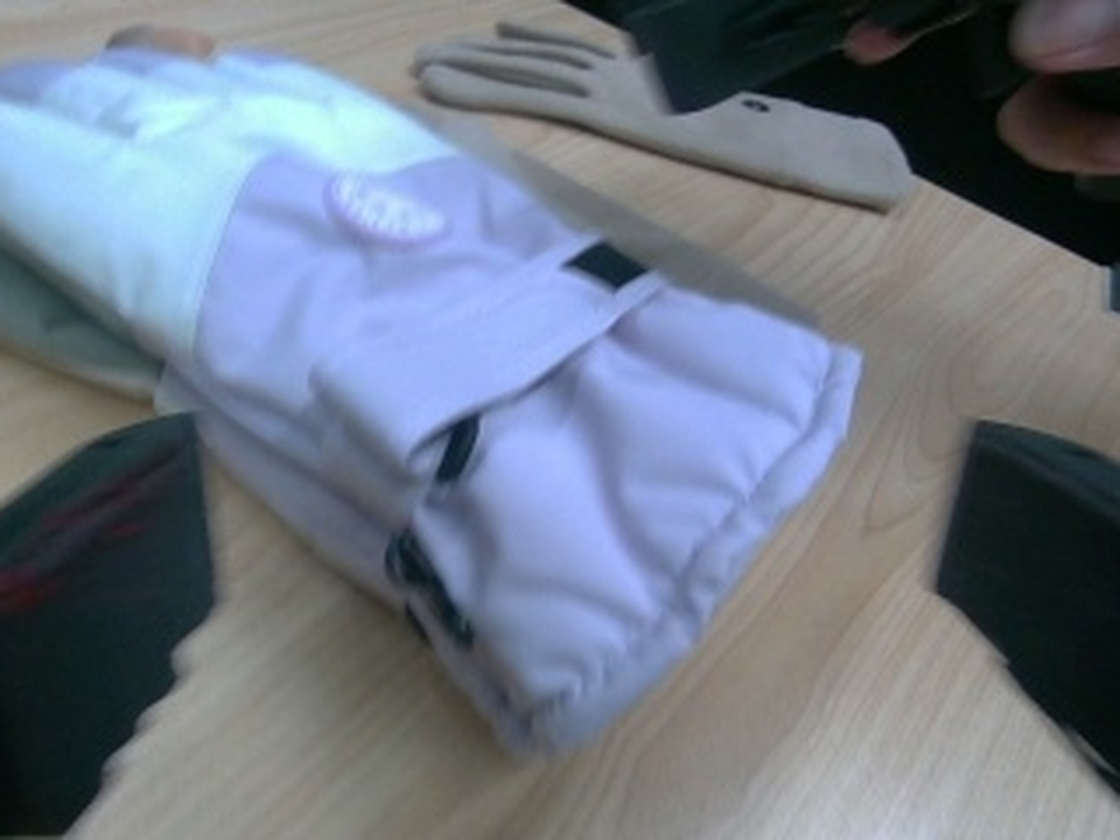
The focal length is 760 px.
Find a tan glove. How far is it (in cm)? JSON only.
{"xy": [537, 75], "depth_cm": 37.8}
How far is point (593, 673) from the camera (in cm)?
12.9
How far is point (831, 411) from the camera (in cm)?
15.3
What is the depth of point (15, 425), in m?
0.212
